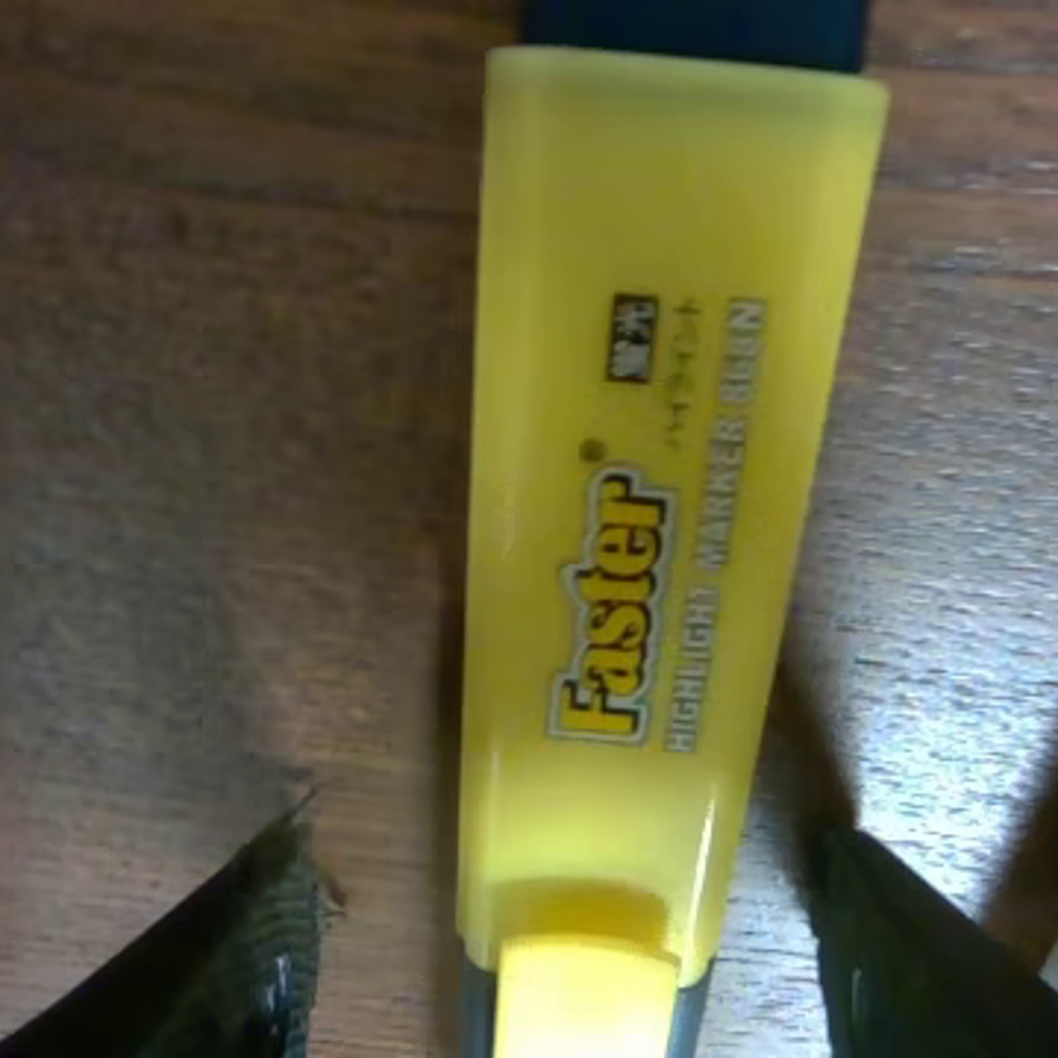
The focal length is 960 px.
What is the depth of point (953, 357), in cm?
7.8
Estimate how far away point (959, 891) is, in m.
0.10
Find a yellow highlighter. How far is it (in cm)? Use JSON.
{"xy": [686, 113], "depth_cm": 6.0}
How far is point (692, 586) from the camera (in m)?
0.07
